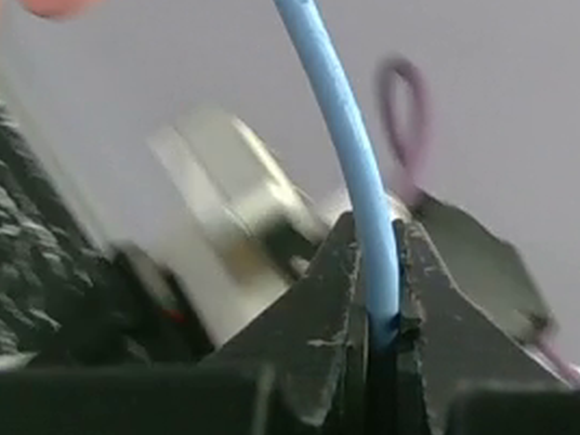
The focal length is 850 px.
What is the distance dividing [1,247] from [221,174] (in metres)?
0.672

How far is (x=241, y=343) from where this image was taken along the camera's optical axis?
0.087 meters

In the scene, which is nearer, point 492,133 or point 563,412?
point 563,412

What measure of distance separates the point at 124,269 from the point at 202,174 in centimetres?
5.0

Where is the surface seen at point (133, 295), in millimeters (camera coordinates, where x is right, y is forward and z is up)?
(-46, 264, -22)

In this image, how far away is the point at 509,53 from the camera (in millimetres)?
842

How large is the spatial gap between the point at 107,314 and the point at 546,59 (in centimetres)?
67.5

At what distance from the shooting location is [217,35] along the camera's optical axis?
96.6cm

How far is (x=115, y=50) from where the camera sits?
1.020 m

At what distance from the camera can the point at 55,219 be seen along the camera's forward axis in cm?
93.4

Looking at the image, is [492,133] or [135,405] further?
[492,133]

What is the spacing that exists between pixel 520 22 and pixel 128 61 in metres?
0.464

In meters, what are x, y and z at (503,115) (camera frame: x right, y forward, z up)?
(0.222, 0.858, 0.106)

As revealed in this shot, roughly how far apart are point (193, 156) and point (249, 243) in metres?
0.031

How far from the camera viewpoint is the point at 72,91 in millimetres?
1053

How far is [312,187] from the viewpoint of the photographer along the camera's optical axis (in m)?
0.959

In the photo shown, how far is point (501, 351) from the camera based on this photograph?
0.271 feet

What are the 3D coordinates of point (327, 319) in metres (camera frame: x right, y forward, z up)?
(0.004, 0.096, -0.011)

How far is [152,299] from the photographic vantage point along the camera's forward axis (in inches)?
10.43

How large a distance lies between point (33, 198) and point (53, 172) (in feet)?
0.196
